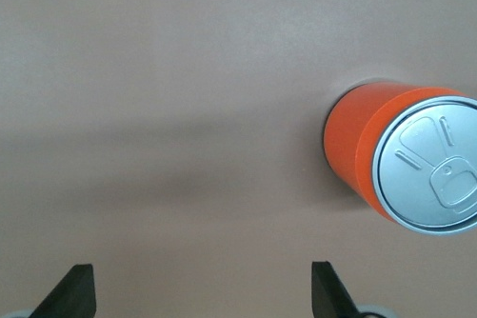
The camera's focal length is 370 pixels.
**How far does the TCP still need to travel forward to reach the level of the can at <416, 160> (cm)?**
25.8

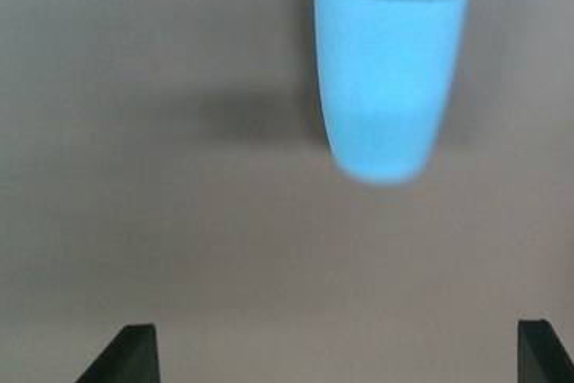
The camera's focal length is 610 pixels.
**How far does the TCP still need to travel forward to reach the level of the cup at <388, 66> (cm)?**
13.9

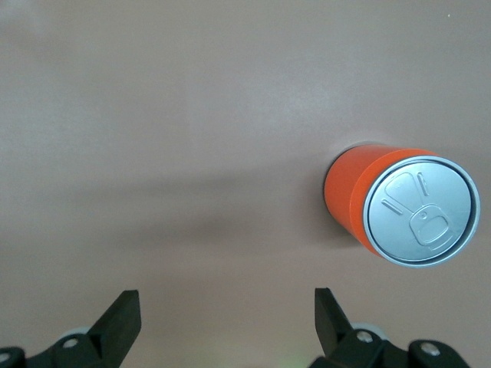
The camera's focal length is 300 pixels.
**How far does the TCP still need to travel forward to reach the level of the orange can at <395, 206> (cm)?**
25.8

